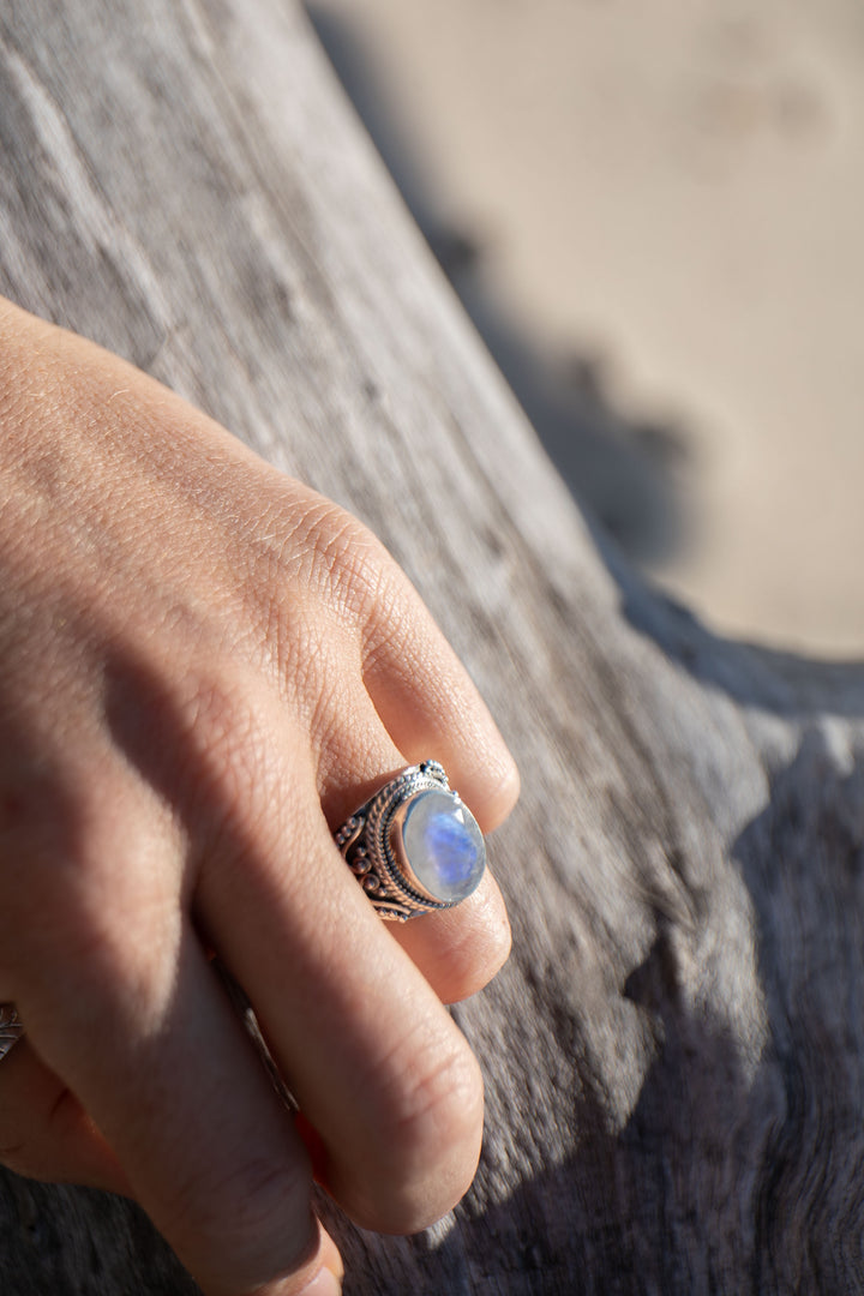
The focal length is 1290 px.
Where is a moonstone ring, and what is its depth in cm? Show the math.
Position in the image: (413, 845)
Endpoints: (412, 917), (417, 765)
Size in the image = √((417 - 412)² + (917 - 765)²) = 152 px
Physical size ≈ 1.7 cm
Distance from the camera = focal length × physical size / size in the image = 1290 × 1.7 / 152 = 14.4 cm
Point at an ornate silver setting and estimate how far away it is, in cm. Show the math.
Position in the image: (388, 845)
Endpoints: (384, 918), (403, 771)
Size in the image = √((403 - 384)² + (918 - 771)²) = 148 px
Physical size ≈ 1.6 cm
Distance from the camera = focal length × physical size / size in the image = 1290 × 1.6 / 148 = 13.9 cm
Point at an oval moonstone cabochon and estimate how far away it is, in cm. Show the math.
Position in the image: (443, 845)
Endpoints: (426, 792), (459, 900)
Size in the image = √((459 - 426)² + (900 - 792)²) = 113 px
Physical size ≈ 1.2 cm
Distance from the camera = focal length × physical size / size in the image = 1290 × 1.2 / 113 = 13.7 cm
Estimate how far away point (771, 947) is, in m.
0.169
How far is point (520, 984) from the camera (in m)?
0.163
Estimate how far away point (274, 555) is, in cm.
15.3
